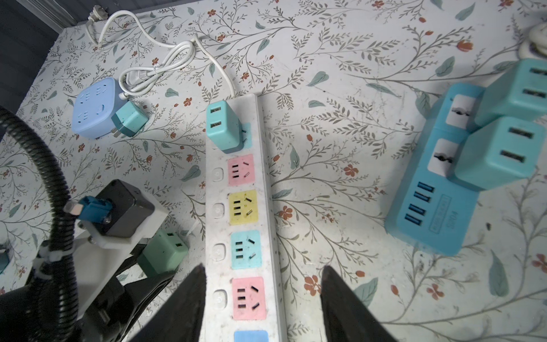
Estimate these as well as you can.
[request] Nudging the teal plug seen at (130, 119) so it sits further from the image's vertical centre line means moving it which way, right or left?
[reply] left
[request] If I stand where the camera is, which way do I move my hand to go from the power strip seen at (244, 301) to the teal plug, right or left?
[reply] left
[request] If a photographer sorted just the teal plug and the power strip into near and far layers, would the teal plug go in the background or the foreground?
[reply] the background
[request] If the picture were flipped upside down, would the teal plug be above the power strip?
[reply] no
